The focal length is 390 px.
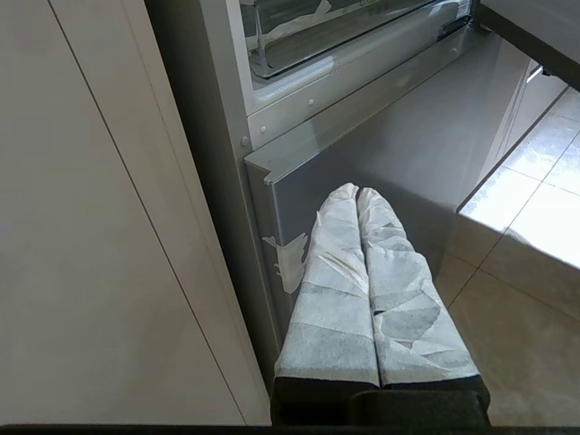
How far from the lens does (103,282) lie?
1.384ft

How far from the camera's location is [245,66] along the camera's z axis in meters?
0.41

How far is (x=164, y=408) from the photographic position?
1.912 ft

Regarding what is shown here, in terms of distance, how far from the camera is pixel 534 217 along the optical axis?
1.45 m

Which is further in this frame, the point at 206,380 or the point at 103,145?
the point at 206,380

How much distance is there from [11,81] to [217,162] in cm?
21.4

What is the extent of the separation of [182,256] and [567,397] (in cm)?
122.6

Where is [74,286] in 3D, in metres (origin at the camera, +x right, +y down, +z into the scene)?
(-0.210, 0.068, 0.400)

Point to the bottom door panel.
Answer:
(406, 138)

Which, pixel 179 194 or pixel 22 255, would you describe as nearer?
pixel 22 255

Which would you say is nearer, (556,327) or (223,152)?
(223,152)

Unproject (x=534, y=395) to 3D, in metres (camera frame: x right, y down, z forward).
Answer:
(0.733, 0.534, 1.111)

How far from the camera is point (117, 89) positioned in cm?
34.3

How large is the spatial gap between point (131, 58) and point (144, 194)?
0.13 metres

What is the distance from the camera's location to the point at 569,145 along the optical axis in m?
1.68

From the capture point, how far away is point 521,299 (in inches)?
52.19

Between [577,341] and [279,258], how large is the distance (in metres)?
1.16

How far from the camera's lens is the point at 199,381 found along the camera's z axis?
0.63 metres
